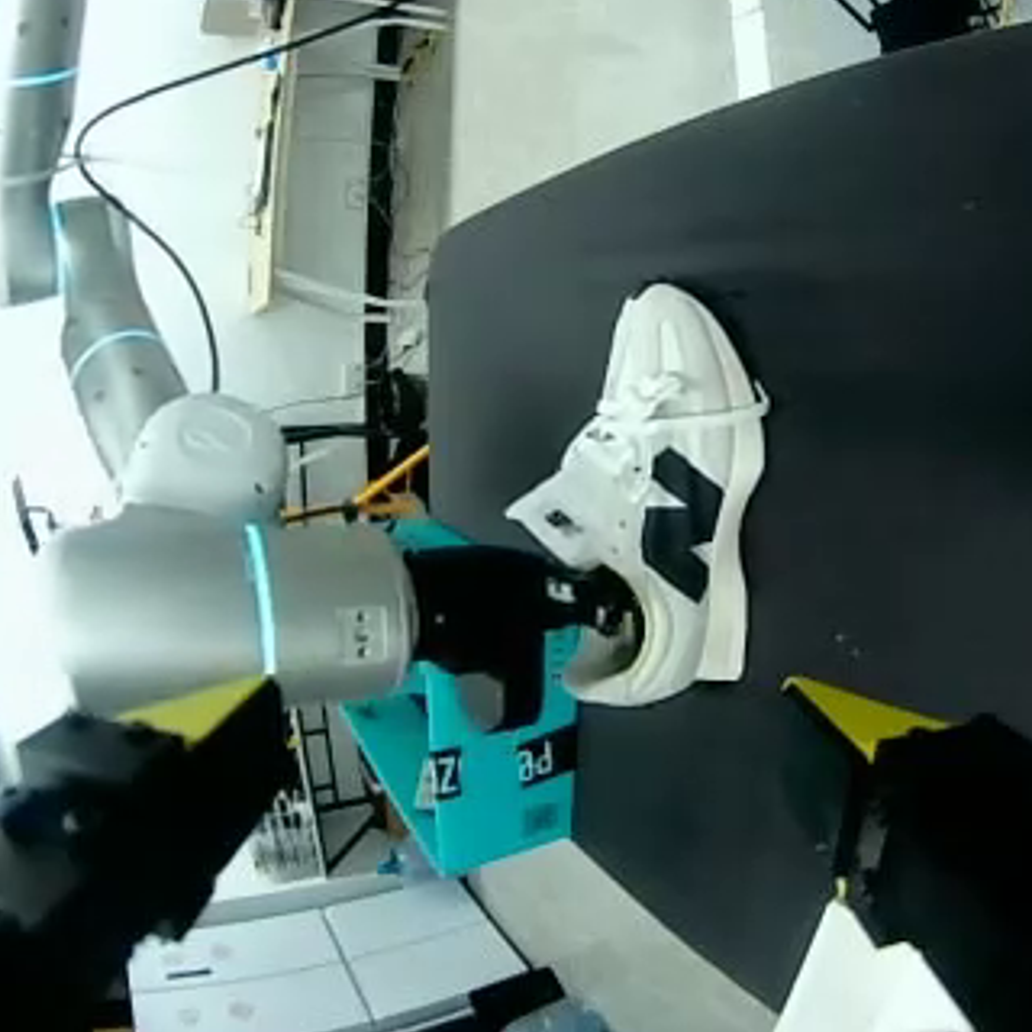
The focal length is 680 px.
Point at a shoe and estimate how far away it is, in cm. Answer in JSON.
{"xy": [646, 498], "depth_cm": 42.4}
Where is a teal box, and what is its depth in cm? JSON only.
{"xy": [482, 798], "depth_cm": 60.4}
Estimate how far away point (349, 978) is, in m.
2.35
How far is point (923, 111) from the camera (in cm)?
29.1
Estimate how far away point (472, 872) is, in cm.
299.0
